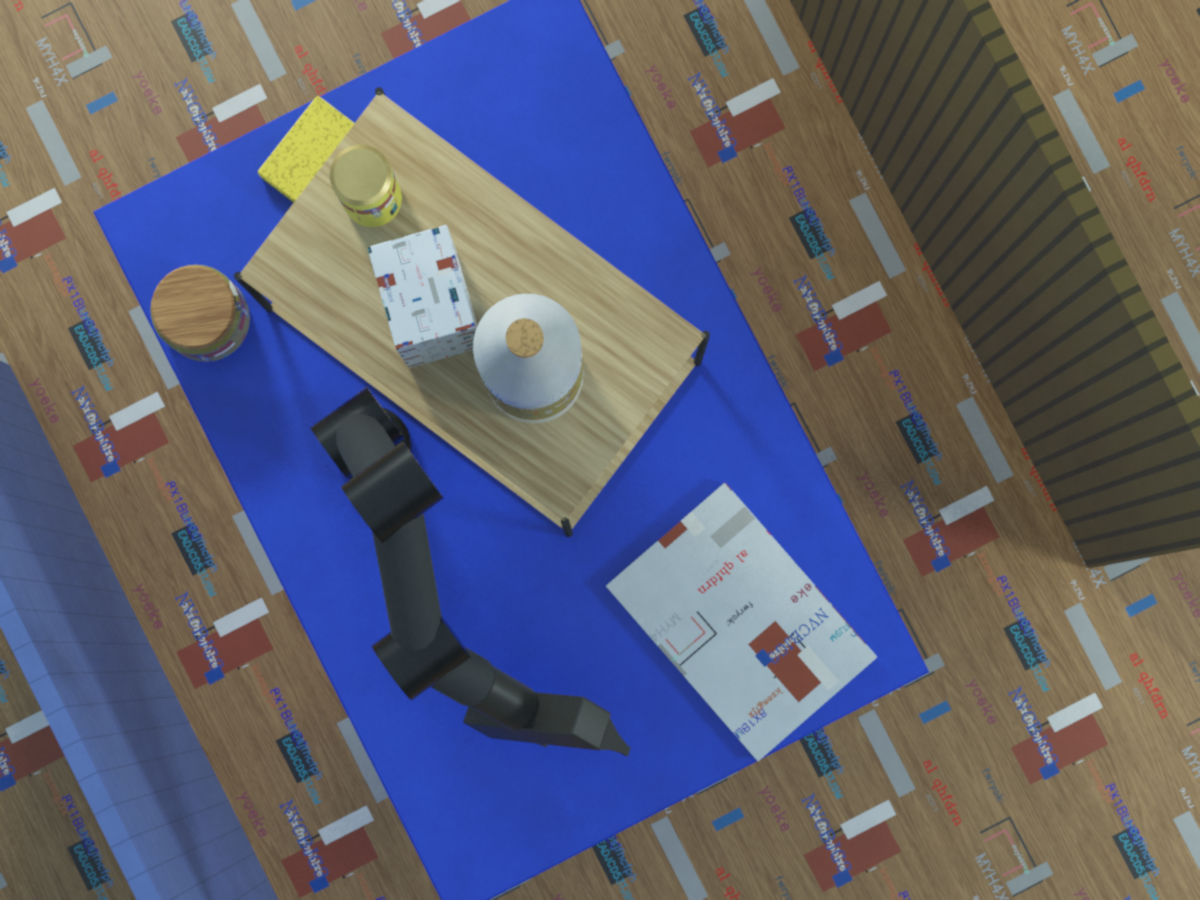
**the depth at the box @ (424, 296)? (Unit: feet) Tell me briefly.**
The depth of the box @ (424, 296) is 8.2 ft.

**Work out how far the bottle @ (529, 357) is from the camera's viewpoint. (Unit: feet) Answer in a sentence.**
The camera's distance to the bottle @ (529, 357) comes out to 7.8 ft.

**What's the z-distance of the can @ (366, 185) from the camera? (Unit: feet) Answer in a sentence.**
The distance from the camera to the can @ (366, 185) is 8.3 ft.

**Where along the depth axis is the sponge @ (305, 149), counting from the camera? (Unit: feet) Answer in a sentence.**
Judging by eye, the sponge @ (305, 149) is 9.5 ft from the camera.

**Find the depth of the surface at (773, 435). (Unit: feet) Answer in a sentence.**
The distance from the camera to the surface at (773, 435) is 9.5 ft.

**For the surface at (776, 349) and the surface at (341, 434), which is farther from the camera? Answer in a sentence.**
When the surface at (776, 349) and the surface at (341, 434) are compared by camera distance, the farther is the surface at (776, 349).

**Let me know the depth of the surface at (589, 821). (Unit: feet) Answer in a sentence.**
Seen from the camera, the surface at (589, 821) lies at a depth of 9.5 ft.

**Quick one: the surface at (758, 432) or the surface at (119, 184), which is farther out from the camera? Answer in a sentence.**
Between the surface at (119, 184) and the surface at (758, 432), the one lying at greater depth is the surface at (119, 184).

